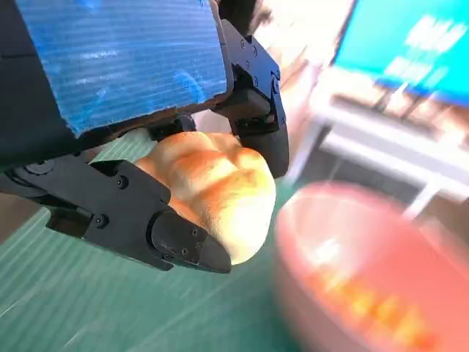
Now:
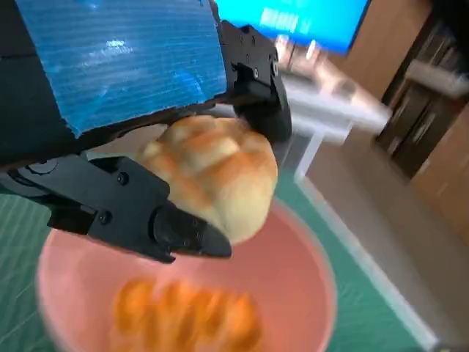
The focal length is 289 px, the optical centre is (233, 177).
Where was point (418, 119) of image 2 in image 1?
out of view
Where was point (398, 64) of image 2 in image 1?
out of view
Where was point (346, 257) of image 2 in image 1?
out of view
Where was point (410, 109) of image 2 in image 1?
out of view
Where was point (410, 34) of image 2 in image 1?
out of view
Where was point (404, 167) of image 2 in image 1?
out of view
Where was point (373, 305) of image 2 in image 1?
out of view
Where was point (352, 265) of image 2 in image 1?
out of view
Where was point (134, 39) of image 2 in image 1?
on the gripper
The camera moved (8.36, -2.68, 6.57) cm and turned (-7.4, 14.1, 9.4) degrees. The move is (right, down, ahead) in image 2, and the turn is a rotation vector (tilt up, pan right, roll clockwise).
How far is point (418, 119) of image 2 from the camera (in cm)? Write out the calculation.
Same point in image 1: out of view, so can't triangulate
Depth by eye ≈ 271.3 cm
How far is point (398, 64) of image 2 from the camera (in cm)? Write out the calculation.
Same point in image 1: out of view, so can't triangulate
Depth by eye ≈ 319.4 cm
